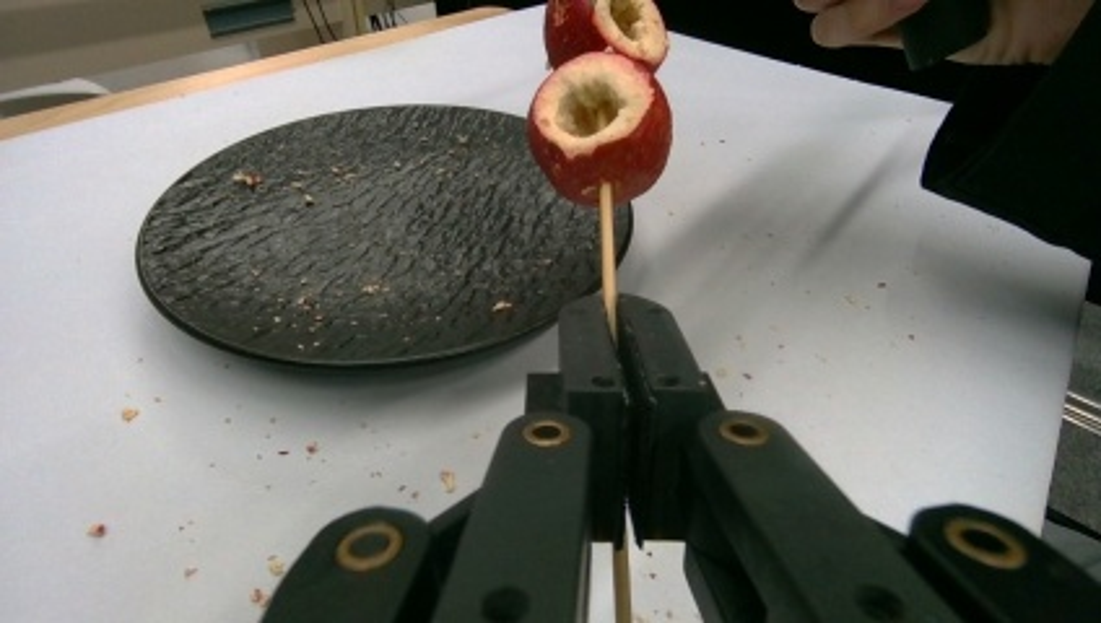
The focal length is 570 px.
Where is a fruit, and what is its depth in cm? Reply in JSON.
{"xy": [598, 112], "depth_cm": 10.7}
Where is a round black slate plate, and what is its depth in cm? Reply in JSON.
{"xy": [370, 240], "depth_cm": 25.3}
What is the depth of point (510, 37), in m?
0.510
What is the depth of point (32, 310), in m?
0.223
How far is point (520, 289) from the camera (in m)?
0.222
